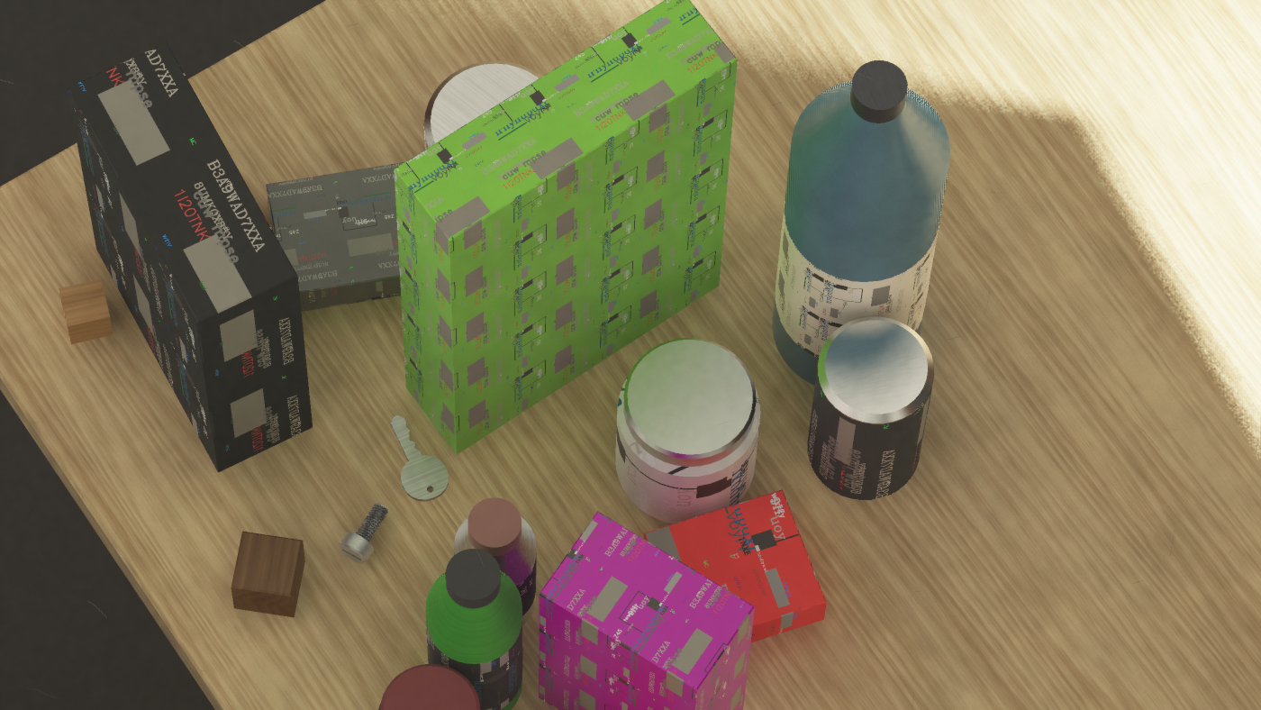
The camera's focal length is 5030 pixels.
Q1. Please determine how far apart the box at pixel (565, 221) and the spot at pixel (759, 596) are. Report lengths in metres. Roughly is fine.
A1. 0.3

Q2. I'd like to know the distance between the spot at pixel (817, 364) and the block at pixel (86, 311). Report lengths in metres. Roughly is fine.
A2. 0.4

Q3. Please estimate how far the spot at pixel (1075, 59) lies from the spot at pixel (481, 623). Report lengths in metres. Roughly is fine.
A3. 0.6

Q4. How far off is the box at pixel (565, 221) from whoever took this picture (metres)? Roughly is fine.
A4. 2.8

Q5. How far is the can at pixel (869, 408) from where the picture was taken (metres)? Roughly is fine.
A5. 2.8

